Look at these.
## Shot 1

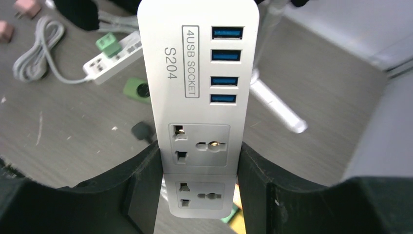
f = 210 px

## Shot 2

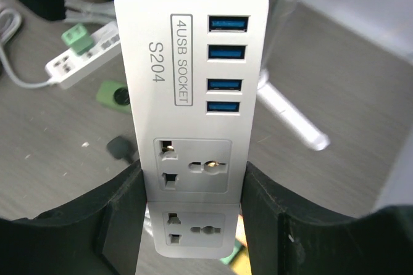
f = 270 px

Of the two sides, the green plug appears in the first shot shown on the left.
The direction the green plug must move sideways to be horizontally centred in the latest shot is right.
